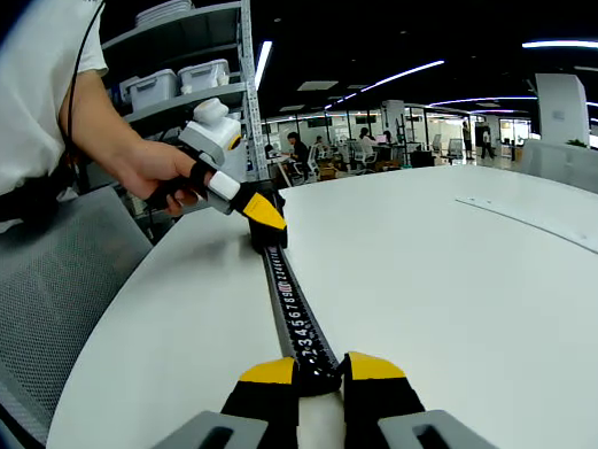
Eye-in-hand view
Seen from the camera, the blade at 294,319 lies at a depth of 14.6 cm.
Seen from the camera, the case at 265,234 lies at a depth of 28.7 cm.
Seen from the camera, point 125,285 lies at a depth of 27.6 cm.
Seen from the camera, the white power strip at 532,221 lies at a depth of 24.1 cm.
